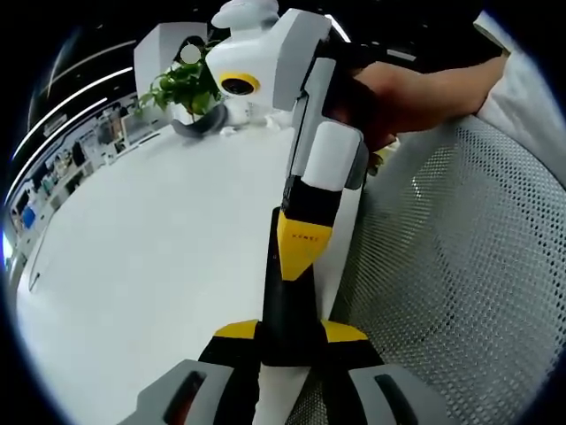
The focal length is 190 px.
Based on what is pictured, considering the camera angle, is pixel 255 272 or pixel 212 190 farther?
pixel 212 190

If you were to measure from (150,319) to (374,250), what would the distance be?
222mm

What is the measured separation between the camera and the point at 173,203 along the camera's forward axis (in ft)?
0.76

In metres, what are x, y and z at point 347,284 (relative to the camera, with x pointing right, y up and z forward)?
(0.050, -0.054, 0.164)

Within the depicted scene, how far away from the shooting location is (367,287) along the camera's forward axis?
151mm

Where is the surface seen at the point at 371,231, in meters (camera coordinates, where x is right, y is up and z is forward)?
(0.084, -0.005, 0.188)

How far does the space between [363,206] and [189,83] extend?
585mm

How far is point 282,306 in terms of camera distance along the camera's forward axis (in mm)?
103

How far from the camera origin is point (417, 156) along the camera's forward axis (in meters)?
0.15

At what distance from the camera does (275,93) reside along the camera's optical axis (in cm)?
10.5

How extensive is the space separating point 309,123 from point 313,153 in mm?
14

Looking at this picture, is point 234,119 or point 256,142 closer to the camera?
point 256,142

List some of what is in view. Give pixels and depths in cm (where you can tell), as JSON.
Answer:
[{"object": "potted plant", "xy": [180, 89], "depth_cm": 37.1}, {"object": "white table", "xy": [133, 266]}, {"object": "white mesh chair seat", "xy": [460, 266]}, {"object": "long black remote control", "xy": [287, 305], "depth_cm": 10.4}]

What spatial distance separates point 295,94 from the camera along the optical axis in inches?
4.02

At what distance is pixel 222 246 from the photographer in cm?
17.7

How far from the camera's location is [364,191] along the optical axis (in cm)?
23.8

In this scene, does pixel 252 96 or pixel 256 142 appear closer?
pixel 252 96

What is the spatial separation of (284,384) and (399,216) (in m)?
0.17
